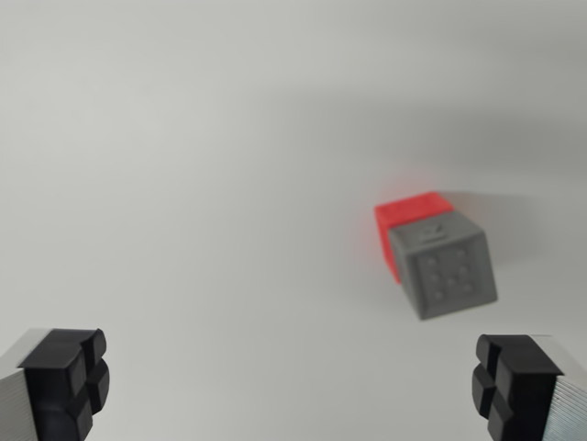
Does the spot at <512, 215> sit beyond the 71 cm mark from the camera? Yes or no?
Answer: no
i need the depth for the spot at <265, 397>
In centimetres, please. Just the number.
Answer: 46.1
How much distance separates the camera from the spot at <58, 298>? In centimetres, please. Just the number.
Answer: 43.1
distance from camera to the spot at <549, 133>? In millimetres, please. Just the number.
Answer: 397
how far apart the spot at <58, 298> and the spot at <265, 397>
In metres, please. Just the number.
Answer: 0.217
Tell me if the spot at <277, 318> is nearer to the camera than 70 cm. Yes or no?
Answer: yes
